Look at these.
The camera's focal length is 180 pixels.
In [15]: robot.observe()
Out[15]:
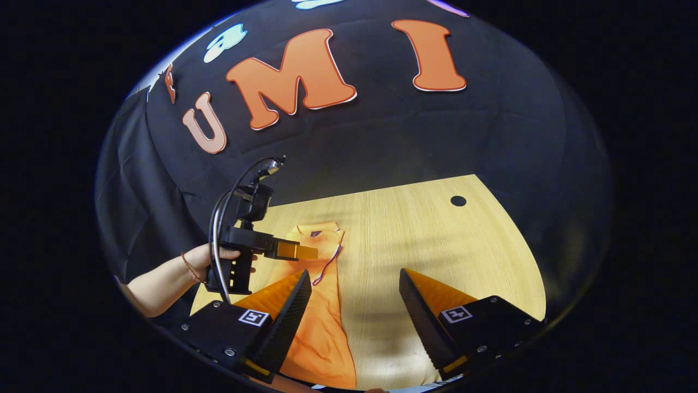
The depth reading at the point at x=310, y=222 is 24.1 inches.
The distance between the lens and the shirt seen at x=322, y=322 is 11.2 inches.
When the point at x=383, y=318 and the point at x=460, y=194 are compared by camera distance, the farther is the point at x=460, y=194.
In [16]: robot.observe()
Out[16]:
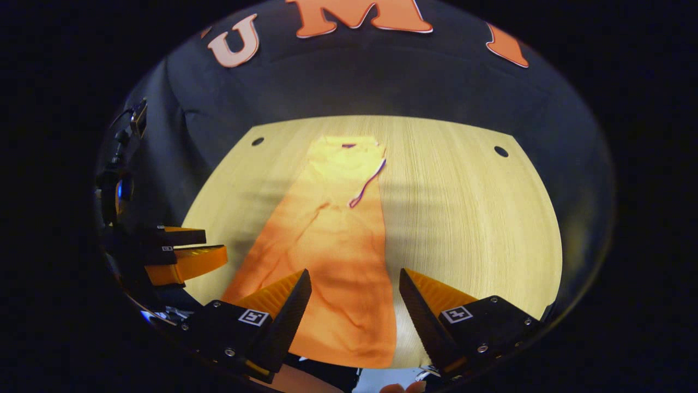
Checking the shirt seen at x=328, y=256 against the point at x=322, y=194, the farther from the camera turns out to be the point at x=322, y=194.
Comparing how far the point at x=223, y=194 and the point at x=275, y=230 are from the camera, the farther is the point at x=223, y=194.
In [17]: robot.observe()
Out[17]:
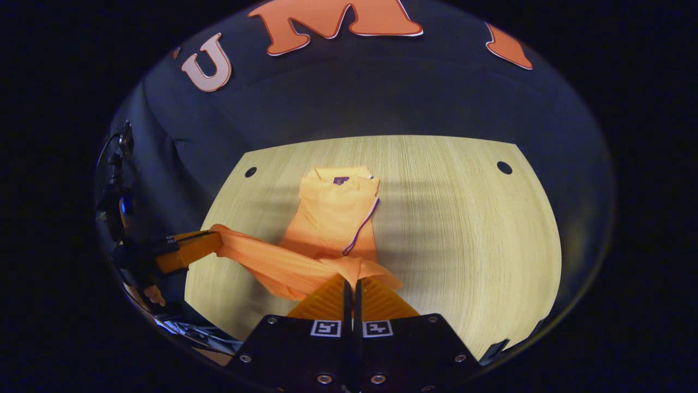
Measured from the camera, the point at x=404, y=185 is 16.2 inches away.
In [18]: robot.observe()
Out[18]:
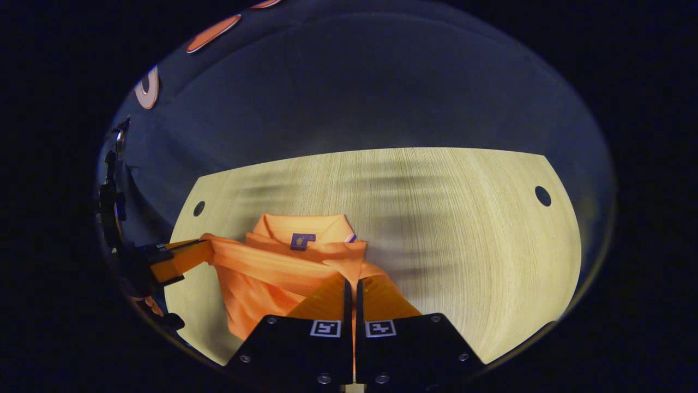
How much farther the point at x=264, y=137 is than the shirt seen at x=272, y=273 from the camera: 5.9 inches.
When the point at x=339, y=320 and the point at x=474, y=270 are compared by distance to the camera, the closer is the point at x=339, y=320.
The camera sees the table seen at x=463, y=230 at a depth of 8.6 inches.
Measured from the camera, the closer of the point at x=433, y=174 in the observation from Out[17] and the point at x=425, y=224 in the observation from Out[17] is the point at x=425, y=224 in the observation from Out[17].
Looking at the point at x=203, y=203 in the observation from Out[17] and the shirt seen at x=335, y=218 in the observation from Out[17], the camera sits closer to the shirt seen at x=335, y=218 in the observation from Out[17].
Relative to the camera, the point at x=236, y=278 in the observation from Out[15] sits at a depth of 8.4 inches.
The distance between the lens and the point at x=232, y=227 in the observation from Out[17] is 17.2 inches.
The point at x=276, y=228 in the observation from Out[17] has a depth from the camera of 15.8 inches.
